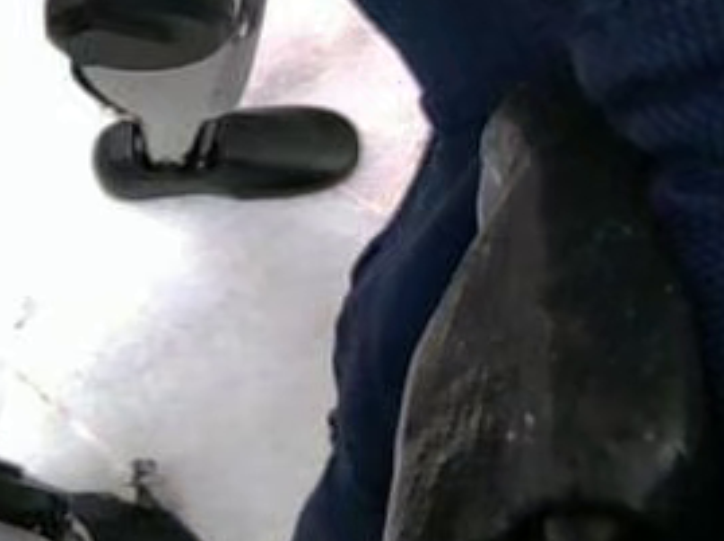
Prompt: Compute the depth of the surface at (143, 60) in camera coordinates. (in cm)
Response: 48.4 centimeters

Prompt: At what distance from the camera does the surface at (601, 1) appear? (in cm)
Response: 6.3 centimeters

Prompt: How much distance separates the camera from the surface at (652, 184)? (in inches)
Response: 2.5 inches

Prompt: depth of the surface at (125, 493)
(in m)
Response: 0.800 meters

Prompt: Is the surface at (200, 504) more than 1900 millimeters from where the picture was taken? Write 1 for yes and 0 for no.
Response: 0

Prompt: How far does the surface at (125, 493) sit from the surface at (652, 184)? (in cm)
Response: 77.2 centimeters

